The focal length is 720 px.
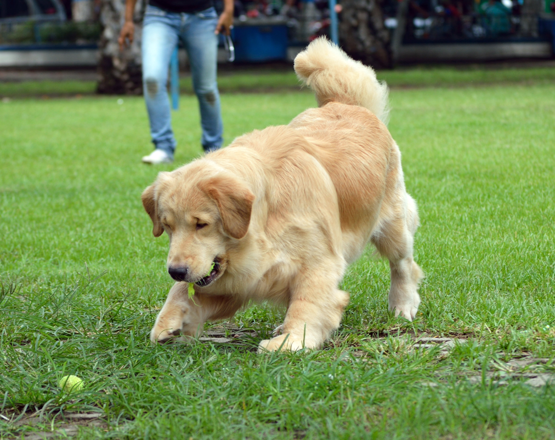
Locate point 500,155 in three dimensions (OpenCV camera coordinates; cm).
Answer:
(252, -73, 819)

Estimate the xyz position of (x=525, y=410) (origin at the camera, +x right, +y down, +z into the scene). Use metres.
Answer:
(0.83, 0.64, 2.41)

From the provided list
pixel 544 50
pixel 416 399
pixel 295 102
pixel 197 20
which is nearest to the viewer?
pixel 416 399

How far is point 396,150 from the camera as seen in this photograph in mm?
4145

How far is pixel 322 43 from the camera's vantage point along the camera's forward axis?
4.55m

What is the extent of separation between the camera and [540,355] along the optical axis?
2996 millimetres

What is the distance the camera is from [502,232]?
5.21 metres

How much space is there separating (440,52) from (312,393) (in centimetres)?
2770

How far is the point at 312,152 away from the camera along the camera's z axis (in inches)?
139

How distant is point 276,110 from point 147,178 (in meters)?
6.61

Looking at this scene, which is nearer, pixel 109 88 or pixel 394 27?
pixel 109 88

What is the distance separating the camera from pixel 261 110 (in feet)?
46.9

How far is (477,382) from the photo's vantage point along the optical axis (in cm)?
270

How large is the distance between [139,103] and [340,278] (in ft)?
50.0

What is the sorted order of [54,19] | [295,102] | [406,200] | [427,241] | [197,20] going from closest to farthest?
[406,200] < [427,241] < [197,20] < [295,102] < [54,19]

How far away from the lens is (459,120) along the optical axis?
11320mm

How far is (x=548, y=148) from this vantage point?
8.36 m

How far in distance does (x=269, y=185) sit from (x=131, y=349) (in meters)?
0.97

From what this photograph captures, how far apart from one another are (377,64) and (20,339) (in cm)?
2204

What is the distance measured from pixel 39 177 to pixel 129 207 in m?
2.35

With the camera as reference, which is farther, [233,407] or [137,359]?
[137,359]

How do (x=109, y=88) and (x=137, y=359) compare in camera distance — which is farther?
(x=109, y=88)

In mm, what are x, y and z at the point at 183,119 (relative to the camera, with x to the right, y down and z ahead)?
(-1788, -1929, 13852)
